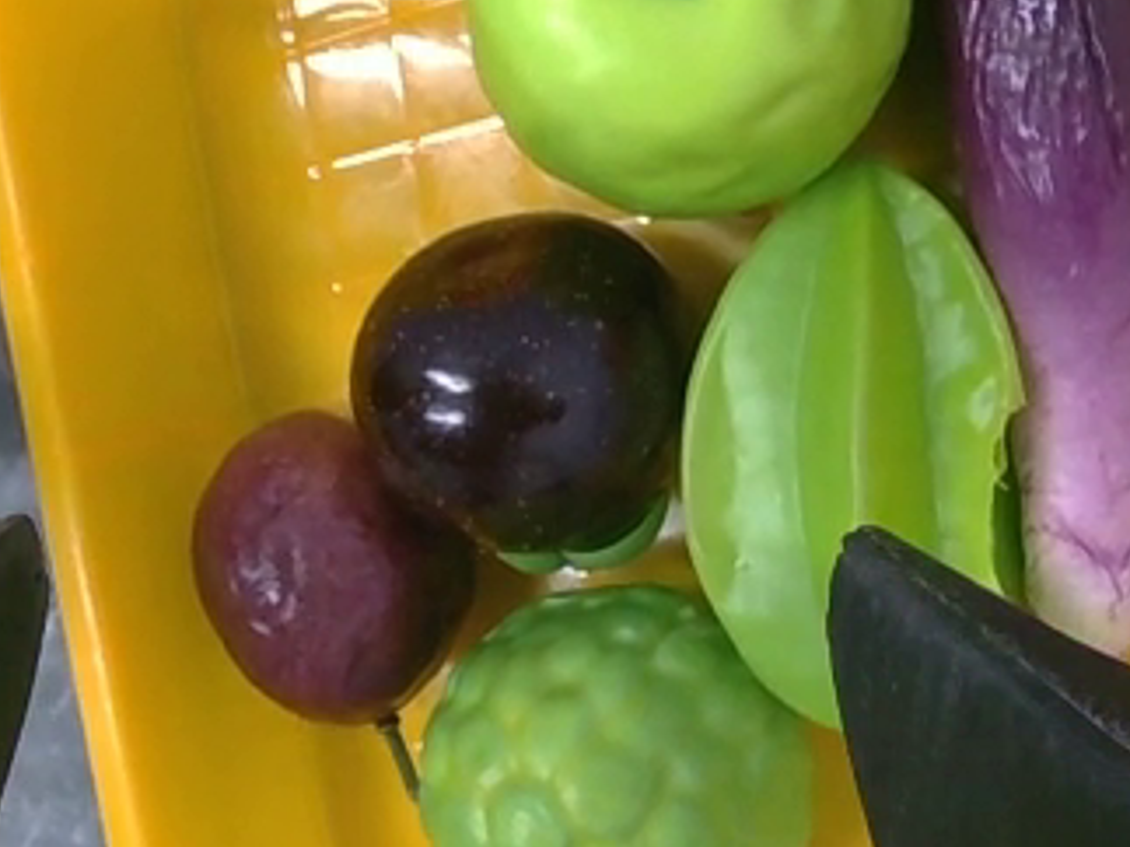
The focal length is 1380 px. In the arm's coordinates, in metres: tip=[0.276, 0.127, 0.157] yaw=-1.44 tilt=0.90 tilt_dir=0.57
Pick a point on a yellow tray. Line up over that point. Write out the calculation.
Yellow tray: at (225, 103)
Where the gripper would land: (721, 445)
Gap right in the image ≈ -0.136 m
Gap up in the image ≈ 0.068 m
Image right, in the arm's axes = (cos(yaw), sin(yaw)) = (cos(-1.44), sin(-1.44)) = (0.130, -0.991)
Image up, in the arm's axes = (-sin(yaw), cos(yaw)) = (0.991, 0.130)
Move = gap right * image right + gap up * image up = -0.136 * (0.130, -0.991) + 0.068 * (0.991, 0.130) = (0.050, 0.144) m
Goal = tip + move = (0.276, 0.127) + (0.050, 0.144) = (0.326, 0.271) m
Distance to move = sqrt(0.050^2 + 0.144^2) = 0.152 m
Already lined up (within 0.02 m)? 0.152 >= 0.02, so no
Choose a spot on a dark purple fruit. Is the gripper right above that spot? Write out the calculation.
Dark purple fruit: at (334, 593)
Where the gripper would land: (721, 445)
Gap right in the image ≈ -0.076 m
Gap up in the image ≈ -0.033 m
Image right, in the arm's axes = (cos(yaw), sin(yaw)) = (cos(-1.44), sin(-1.44)) = (0.130, -0.991)
Image up, in the arm's axes = (-sin(yaw), cos(yaw)) = (0.991, 0.130)
Move = gap right * image right + gap up * image up = -0.076 * (0.130, -0.991) + (-0.033) * (0.991, 0.130) = (-0.043, 0.071) m
Goal = tip + move = (0.276, 0.127) + (-0.043, 0.071) = (0.233, 0.198) m
Distance to move = sqrt((-0.043)^2 + 0.071^2) = 0.083 m
Lined up (within 0.02 m)? 0.083 >= 0.02, so no
